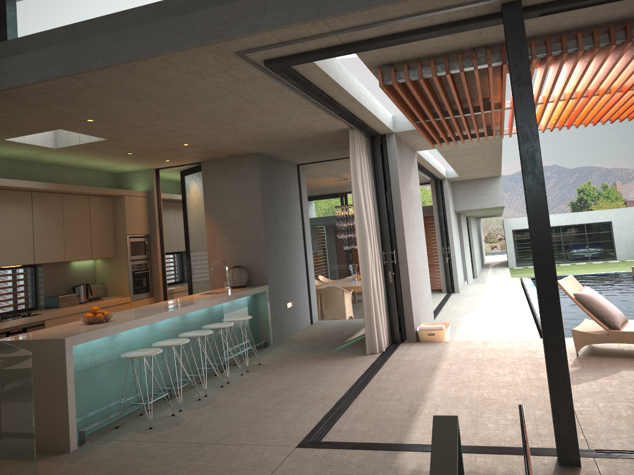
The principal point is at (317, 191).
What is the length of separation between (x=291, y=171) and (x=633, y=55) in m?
6.29

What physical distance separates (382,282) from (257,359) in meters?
1.97

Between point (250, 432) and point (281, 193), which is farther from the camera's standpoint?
point (281, 193)

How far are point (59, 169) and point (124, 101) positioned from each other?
3.74 meters

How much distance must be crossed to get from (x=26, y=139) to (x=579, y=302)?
6624 mm

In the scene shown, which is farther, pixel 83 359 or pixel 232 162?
pixel 232 162

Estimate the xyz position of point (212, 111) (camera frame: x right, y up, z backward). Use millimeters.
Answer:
(-1096, 842, -5750)

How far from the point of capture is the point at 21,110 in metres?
5.07

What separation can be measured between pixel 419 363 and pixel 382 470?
2.96 meters

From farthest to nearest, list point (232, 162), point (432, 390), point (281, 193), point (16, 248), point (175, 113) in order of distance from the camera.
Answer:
point (281, 193) → point (232, 162) → point (16, 248) → point (175, 113) → point (432, 390)

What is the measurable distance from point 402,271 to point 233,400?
320 cm

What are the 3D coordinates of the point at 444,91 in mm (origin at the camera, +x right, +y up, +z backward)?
(1251, 984, -5354)

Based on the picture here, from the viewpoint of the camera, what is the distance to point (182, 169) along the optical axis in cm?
959

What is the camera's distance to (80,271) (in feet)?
27.3

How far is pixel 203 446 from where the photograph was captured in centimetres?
423

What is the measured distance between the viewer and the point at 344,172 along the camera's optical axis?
12.2m

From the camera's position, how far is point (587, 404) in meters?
4.45

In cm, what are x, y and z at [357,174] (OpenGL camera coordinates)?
(54, 22, -722)

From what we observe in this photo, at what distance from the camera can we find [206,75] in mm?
4538

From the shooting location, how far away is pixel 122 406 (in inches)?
195

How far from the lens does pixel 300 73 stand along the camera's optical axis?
473 centimetres

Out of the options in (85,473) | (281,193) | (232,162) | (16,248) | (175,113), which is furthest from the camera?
(281,193)
